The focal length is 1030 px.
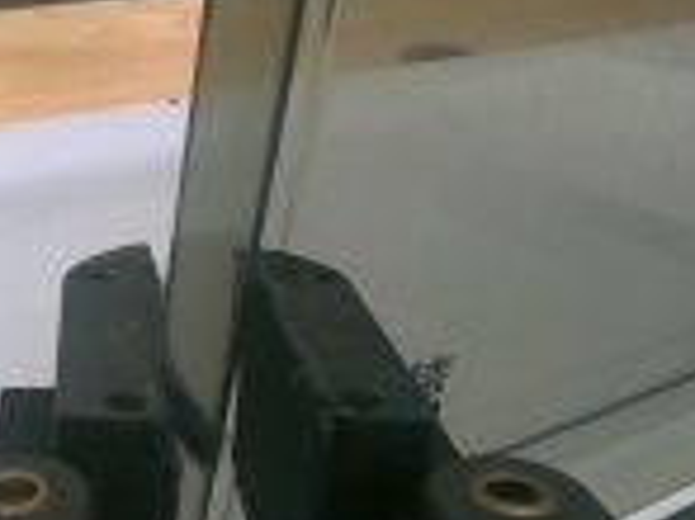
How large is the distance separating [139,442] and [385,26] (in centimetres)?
6.2

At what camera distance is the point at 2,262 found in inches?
9.18

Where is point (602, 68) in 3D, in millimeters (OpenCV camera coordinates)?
(35, -27, 163)

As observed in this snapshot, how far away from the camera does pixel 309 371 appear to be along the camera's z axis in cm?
8.4

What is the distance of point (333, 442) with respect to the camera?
0.078 m

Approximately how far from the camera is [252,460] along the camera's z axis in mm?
93

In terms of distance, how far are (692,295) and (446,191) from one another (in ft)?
0.251

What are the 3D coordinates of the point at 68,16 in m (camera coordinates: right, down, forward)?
(-0.106, -0.093, 0.383)

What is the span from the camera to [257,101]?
0.095 meters

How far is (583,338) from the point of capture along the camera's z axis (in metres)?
0.195

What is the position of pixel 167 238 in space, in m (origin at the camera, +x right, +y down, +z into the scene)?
(-0.046, -0.005, 0.259)

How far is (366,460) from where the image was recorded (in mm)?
79

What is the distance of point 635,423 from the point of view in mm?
209

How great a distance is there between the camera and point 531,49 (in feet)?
0.479

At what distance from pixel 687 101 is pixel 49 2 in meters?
1.824
